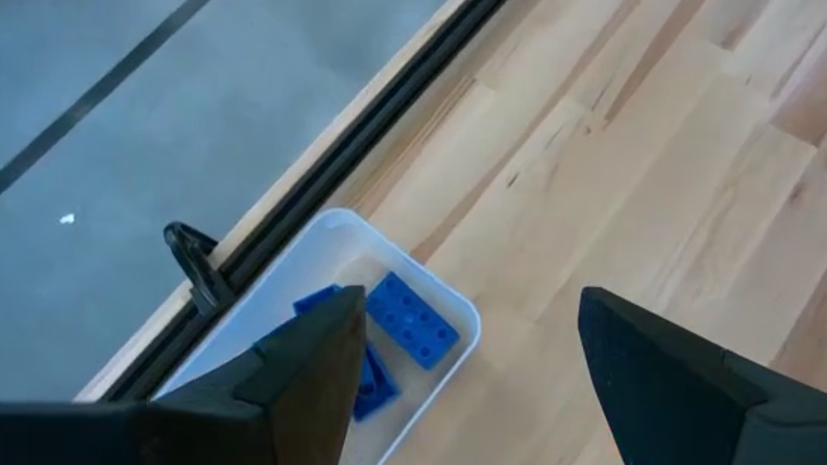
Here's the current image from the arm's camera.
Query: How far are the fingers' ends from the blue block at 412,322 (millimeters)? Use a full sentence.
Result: Measured from the fingertips, the blue block at 412,322 is 225 millimeters away.
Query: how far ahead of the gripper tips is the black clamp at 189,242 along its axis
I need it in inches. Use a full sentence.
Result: In the gripper's forward direction, the gap from the tips to the black clamp at 189,242 measures 9.1 inches.
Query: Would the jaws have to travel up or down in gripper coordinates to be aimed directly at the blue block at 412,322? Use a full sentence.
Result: In the tool frame, the vertical direction toward the blue block at 412,322 is down.
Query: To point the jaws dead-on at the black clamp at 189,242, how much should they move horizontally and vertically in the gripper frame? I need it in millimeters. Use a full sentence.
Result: To center the black clamp at 189,242 on the tool axis, the gripper moves 193 millimeters left and 76 millimeters down.
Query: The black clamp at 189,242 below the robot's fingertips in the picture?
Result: No.
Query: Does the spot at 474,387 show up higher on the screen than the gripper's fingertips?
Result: No.
